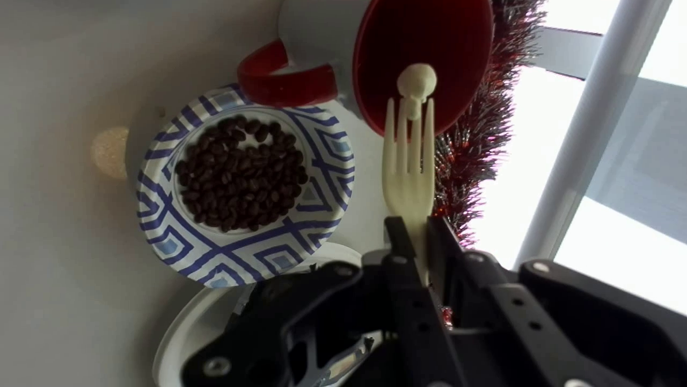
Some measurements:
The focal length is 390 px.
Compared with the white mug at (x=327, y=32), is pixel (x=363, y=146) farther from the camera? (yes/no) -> yes
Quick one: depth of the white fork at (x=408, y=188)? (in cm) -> roughly 17.0 centimeters
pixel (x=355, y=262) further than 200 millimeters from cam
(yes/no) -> yes
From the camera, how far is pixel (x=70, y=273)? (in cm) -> roughly 26.2 centimeters
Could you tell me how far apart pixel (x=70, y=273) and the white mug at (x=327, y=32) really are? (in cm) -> roughly 22.9 centimeters
